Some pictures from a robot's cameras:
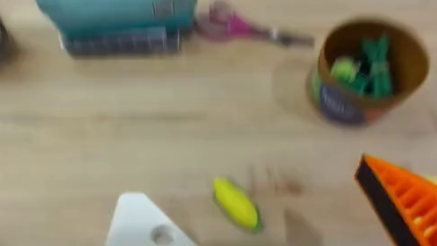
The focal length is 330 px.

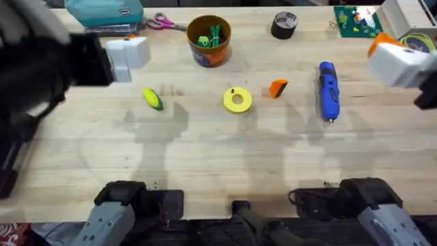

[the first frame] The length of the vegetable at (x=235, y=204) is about 3.8 in.
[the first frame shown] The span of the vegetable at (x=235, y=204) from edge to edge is 1.6 in.
